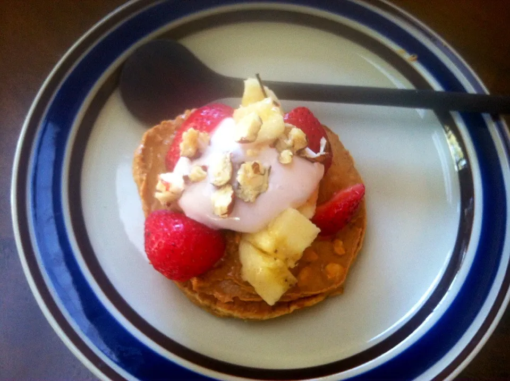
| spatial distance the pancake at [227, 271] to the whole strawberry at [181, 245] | 1.2 inches |
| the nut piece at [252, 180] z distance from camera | 11.2 inches |
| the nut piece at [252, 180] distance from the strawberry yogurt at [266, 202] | 0.5 inches |
